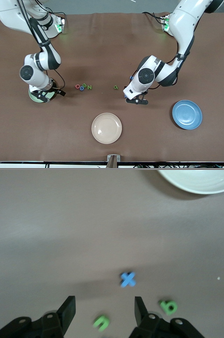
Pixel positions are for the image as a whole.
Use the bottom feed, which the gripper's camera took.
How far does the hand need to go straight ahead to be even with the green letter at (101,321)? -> 3.2in
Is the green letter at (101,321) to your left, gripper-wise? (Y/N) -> Y
